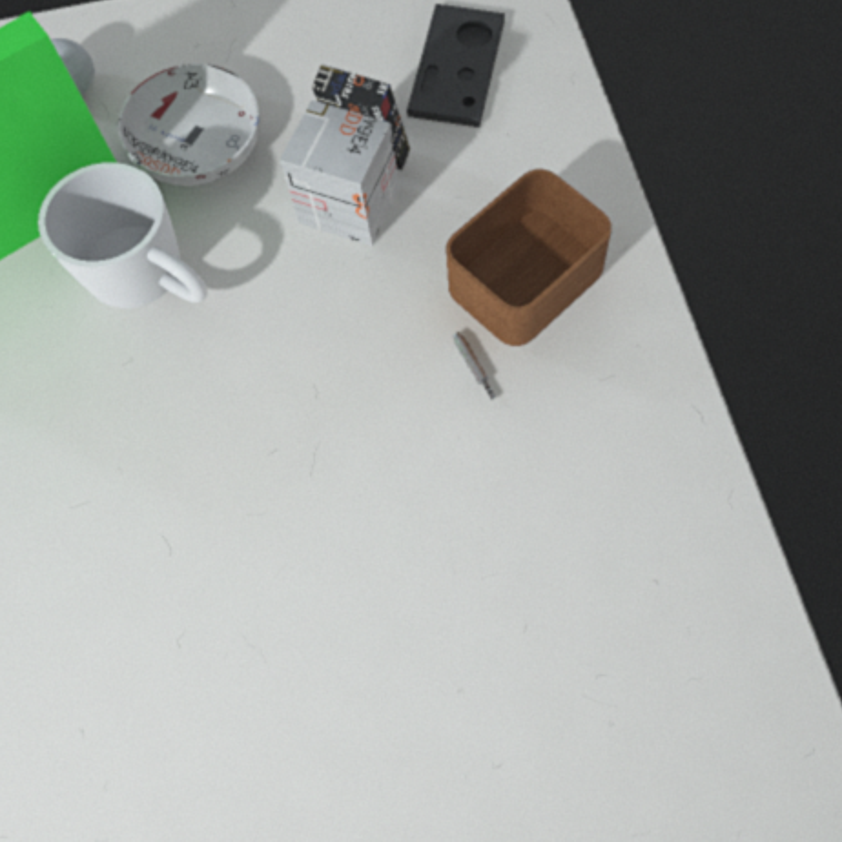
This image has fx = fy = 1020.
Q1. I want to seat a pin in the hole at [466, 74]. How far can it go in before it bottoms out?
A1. 3 mm.

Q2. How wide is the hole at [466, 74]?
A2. 13 mm.

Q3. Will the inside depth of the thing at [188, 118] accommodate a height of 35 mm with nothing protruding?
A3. Nope.

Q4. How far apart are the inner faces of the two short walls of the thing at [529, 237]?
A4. 87 mm.

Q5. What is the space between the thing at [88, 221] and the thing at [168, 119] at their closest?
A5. 26 mm.

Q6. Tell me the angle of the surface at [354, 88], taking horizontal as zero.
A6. 13 deg.

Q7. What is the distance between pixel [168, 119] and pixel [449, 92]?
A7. 199 mm.

